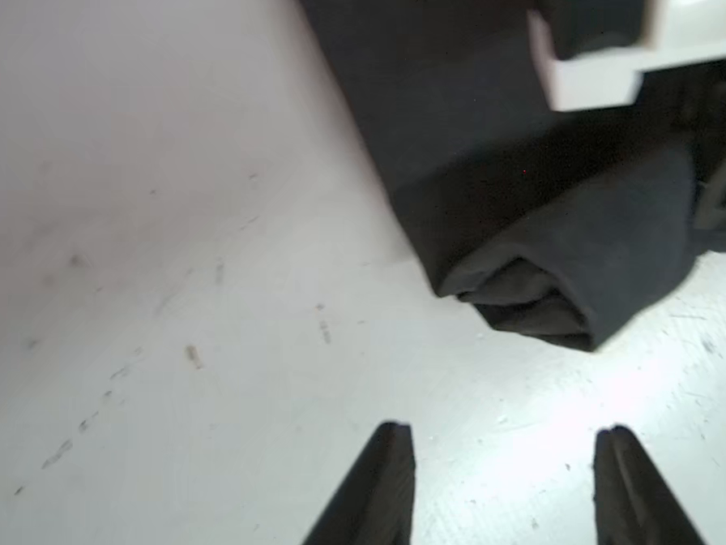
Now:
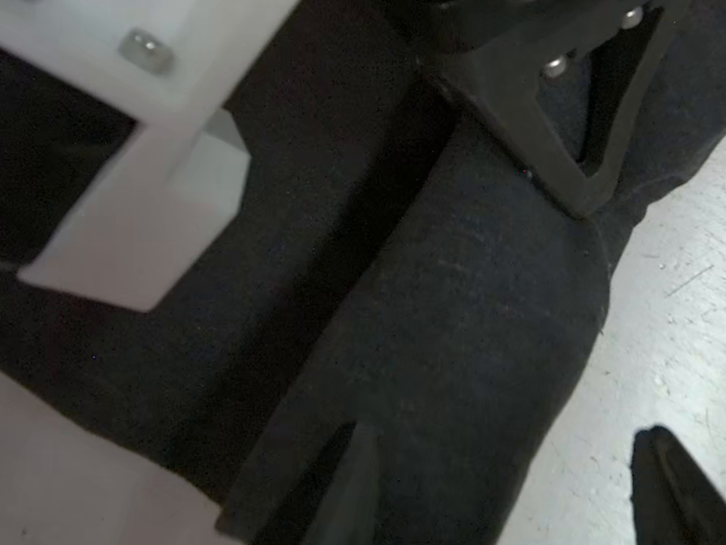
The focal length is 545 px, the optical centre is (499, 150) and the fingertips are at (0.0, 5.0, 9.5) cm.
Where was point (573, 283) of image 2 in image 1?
[662, 265]
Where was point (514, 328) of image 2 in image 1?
[627, 261]
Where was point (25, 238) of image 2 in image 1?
[564, 49]
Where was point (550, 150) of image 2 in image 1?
[724, 182]
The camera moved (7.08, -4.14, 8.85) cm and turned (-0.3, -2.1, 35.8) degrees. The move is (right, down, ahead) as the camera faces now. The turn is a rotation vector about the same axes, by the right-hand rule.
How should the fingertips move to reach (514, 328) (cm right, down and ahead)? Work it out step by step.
In image 1: (627, 261)
Lens distortion: small
Corrected for the turn = (627, 261) rotated by (0.3, 2.1, -35.8) degrees = (687, 157)
Disparity in x = 687 - 514 = 173 px
Pixels from centre = 687 - 499 = 188 px
Depth = (focal length * move right - pixels from centre * move ahead) / disparity = (545 * 7.08 - 188 * 8.85) / 173 = (3858.6 - 1663.8) / 173 = 2194.8 / 173 = 12.7 cm
Right of the camera: about 0.3 cm
Down from the camera: about 3.9 cm
From the fingertips = (right, down, depth) - fingertips = (0.3, 3.9, 12.7) - (0.0, 5.0, 9.5) = (0.3, -1.1, 3.2) cm
Between the fingers? no
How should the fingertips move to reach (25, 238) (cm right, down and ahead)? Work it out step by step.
In image 1: (564, 49)
Lens distortion: small
Corrected for the turn = (564, 49) rotated by (0.3, 2.1, -35.8) degrees = (510, 21)
Disparity in x = 510 - 25 = 485 px
Pixels from centre = 510 - 499 = 11 px
Depth = (focal length * move right - pixels from centre * move ahead) / disparity = (545 * 7.08 - 11 * 8.85) / 485 = (3858.6 - 97.35) / 485 = 3761.25 / 485 = 7.8 cm
Right of the camera = (x - centre x) * depth / focal length = (25 - 499) * 7.8 / 545 = -6.8 cm
Down from the camera = (y - centre y) * depth / focal length = (238 - 150) * 7.8 / 545 = 1.3 cm
From the fingertips = (right, down, depth) - fingertips = (-6.8, 1.3, 7.8) - (0.0, 5.0, 9.5) = (-6.8, -3.7, -1.7) cm
Between the fingers? no
